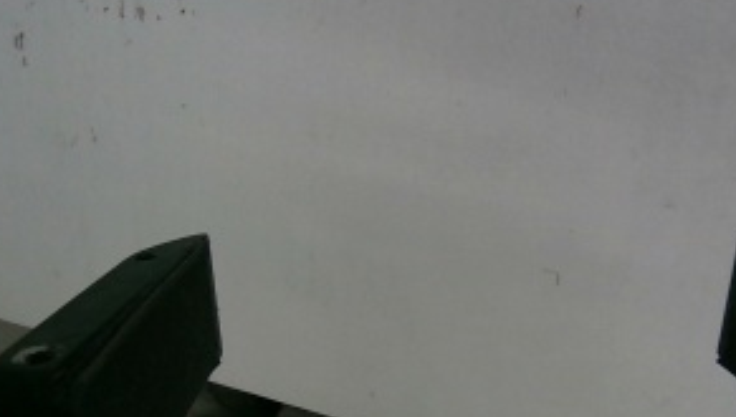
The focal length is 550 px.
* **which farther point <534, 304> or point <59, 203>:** point <59, 203>
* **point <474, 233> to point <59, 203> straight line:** 224 millimeters
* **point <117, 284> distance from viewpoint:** 79 millimeters
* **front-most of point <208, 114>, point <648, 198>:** point <648, 198>
